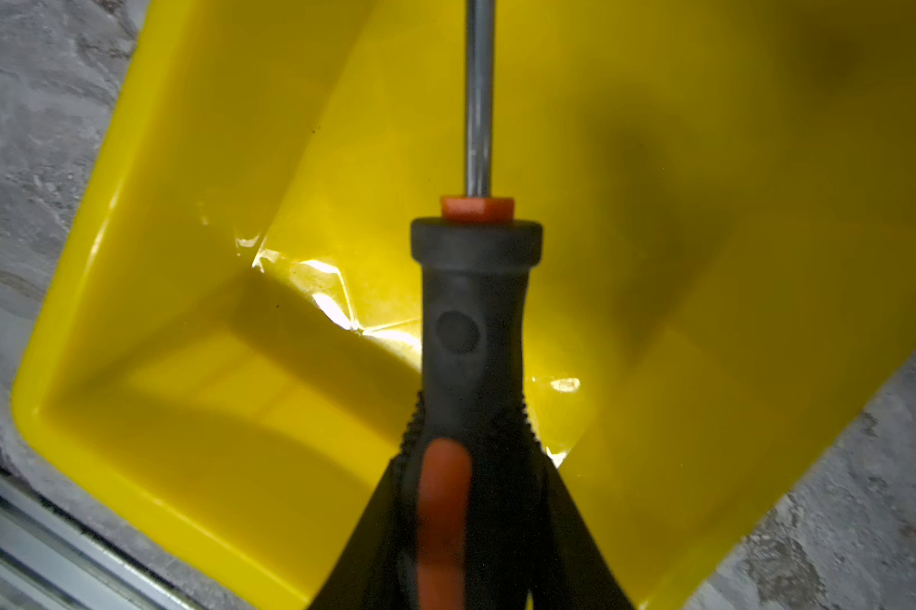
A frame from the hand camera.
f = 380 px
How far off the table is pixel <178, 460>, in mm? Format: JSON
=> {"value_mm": 61}
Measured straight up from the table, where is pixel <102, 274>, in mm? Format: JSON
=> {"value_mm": 69}
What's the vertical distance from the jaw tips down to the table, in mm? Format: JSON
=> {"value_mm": 74}
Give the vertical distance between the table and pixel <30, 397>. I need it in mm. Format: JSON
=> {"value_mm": 71}
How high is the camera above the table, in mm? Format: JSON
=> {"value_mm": 159}
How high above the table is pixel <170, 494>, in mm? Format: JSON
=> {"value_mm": 68}
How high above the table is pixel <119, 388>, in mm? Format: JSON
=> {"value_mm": 56}
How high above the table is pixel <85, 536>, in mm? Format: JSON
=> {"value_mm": 0}
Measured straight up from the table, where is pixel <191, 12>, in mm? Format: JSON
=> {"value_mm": 70}
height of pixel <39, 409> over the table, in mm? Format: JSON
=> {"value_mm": 71}
